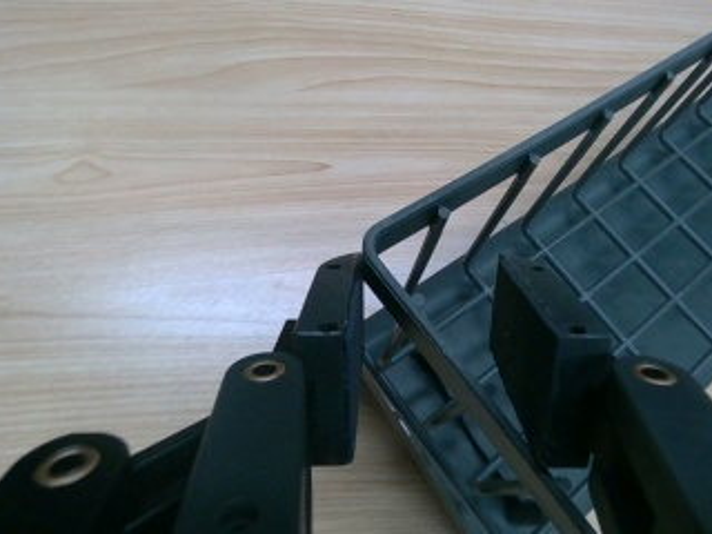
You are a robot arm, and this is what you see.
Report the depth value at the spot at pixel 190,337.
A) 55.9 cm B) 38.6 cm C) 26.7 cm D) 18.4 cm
D) 18.4 cm
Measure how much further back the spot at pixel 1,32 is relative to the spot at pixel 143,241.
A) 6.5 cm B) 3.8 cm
B) 3.8 cm
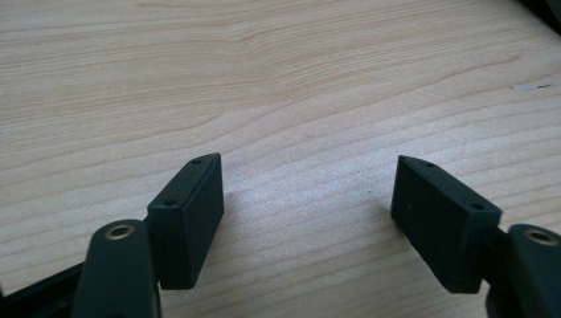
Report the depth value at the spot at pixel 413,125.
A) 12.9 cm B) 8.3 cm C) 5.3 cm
A) 12.9 cm
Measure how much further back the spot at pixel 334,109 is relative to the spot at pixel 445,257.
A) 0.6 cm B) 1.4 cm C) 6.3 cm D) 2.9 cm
C) 6.3 cm
